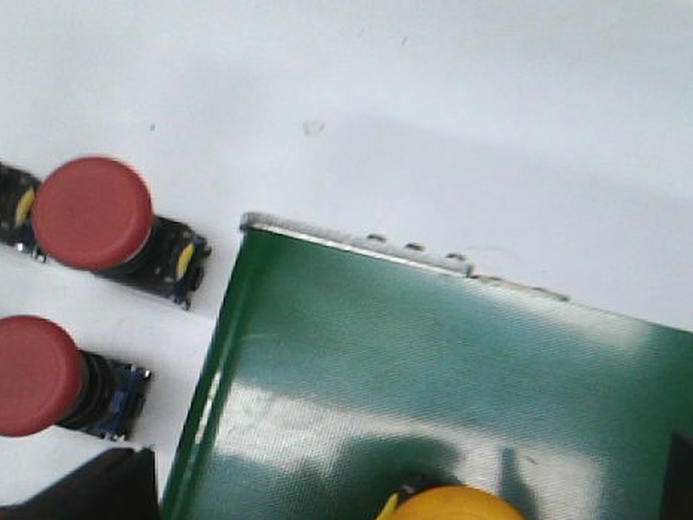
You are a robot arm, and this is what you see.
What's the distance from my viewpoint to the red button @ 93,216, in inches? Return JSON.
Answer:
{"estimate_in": 9.4}
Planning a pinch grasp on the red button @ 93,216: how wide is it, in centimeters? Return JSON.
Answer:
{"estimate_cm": 3.7}
